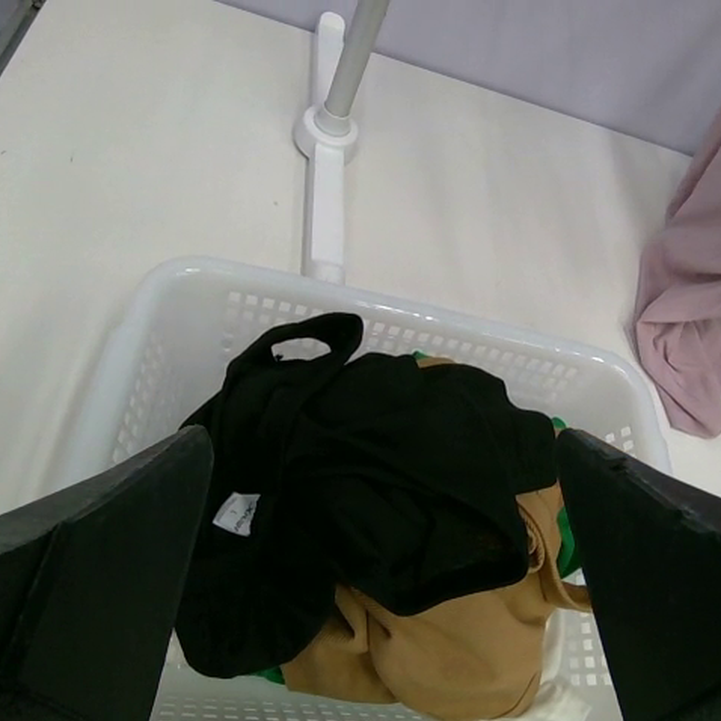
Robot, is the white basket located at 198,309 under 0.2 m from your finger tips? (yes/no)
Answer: No
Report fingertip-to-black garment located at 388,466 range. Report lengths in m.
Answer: 0.124 m
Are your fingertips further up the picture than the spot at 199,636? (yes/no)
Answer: Yes
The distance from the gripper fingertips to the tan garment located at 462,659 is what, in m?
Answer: 0.208 m
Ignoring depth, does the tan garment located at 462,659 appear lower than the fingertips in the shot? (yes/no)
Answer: Yes
